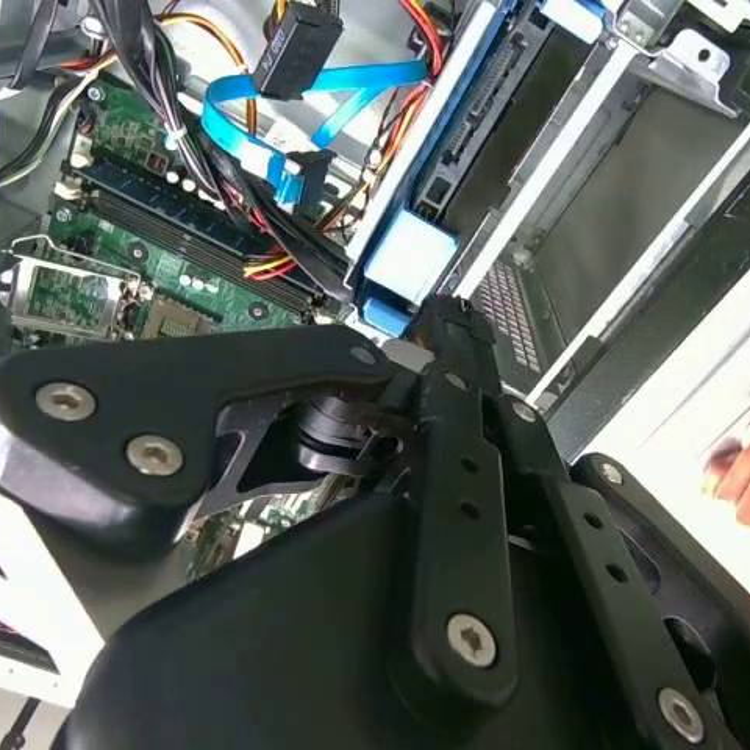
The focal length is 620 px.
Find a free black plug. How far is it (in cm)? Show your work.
Location: (296, 53)
Opposite edges: (270, 38), (324, 66)
Span in pixels = √((324 - 270)² + (66 - 38)²) = 61 px
True span ≈ 1.5 cm
Depth = focal length · true span / span in pixels = 620 · 1.5 / 61 = 15.2 cm
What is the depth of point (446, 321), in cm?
15.1
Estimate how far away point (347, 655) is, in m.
0.062
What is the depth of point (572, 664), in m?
0.074
